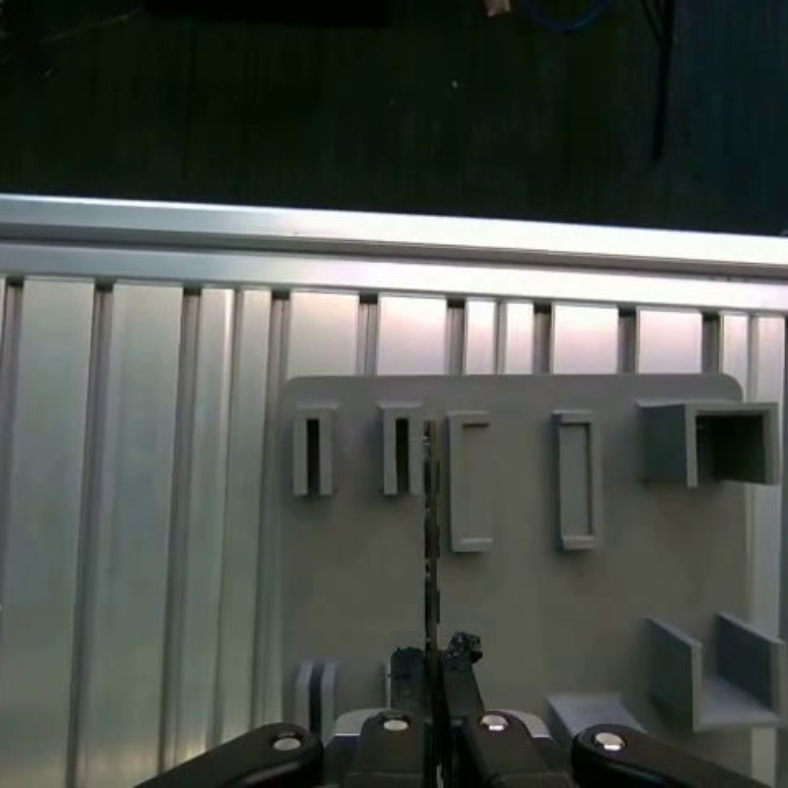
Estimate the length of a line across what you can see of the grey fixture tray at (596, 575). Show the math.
True size ≈ 20.6 cm
Opposite edges: (283, 571), (746, 571)
Size in the image = 746 - 283 = 463 px
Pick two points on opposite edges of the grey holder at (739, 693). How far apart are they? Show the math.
True size ≈ 4.9 cm
Opposite edges: (650, 673), (781, 669)
Size in the image = √((781 - 650)² + (673 - 669)²) = 131 px
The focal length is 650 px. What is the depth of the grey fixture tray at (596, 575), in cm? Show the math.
Depth = focal length · true size / size in the image = 650 · 20.6 / 463 = 28.9 cm
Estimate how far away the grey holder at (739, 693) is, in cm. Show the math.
Depth = focal length · true size / size in the image = 650 · 4.9 / 131 = 24.3 cm
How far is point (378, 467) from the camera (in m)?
0.285
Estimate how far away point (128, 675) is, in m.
0.284
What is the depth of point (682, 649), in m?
0.256
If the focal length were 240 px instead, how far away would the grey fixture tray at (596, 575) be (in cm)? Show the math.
Depth = focal length · true size / size in the image = 240 · 20.6 / 463 = 10.7 cm
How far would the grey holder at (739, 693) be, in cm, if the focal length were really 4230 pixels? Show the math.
Depth = focal length · true size / size in the image = 4230 · 4.9 / 131 = 158.2 cm
